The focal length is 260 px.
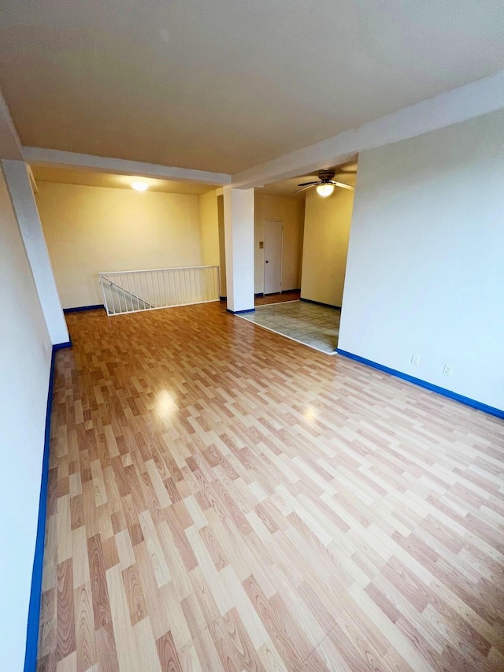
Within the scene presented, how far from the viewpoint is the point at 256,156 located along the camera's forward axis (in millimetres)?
3648

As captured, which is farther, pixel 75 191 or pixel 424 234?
pixel 75 191

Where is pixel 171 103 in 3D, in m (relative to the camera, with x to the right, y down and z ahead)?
(-0.69, -1.98, 2.20)

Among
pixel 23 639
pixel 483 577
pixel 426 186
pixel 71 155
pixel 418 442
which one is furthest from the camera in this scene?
pixel 71 155

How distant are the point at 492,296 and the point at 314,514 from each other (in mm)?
2307

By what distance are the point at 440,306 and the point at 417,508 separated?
73.4 inches

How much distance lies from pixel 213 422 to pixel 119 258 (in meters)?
5.59

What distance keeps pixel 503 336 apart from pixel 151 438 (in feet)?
10.1

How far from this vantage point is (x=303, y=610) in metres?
1.11

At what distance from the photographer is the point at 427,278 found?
2590 millimetres

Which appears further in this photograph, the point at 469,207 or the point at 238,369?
the point at 238,369

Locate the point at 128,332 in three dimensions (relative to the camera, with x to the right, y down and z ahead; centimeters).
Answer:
(-218, -6, 455)

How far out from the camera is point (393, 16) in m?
1.36

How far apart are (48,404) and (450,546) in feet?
10.5

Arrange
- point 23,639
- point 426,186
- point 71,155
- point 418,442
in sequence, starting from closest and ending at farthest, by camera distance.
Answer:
point 23,639
point 418,442
point 426,186
point 71,155

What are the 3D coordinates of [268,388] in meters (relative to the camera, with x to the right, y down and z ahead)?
(0.19, 0.58, 2.82)

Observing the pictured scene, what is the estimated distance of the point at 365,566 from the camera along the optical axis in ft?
4.15

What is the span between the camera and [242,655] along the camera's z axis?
3.24 feet

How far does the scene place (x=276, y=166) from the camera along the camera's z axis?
3.78 meters

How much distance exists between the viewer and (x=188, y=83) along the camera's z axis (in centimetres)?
192

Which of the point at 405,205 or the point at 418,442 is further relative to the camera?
the point at 405,205

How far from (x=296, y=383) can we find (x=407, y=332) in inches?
52.9

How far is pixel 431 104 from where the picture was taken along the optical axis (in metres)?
2.20
